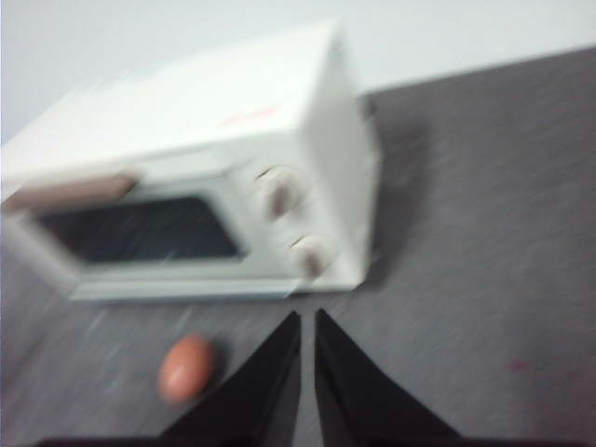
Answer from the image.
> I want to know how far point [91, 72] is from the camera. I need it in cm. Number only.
79.2
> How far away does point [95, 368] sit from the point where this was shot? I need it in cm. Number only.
44.7
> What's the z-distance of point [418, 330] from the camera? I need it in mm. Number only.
364
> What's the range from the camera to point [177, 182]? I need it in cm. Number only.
33.9
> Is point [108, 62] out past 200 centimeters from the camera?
nope
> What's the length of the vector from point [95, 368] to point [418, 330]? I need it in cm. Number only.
33.7
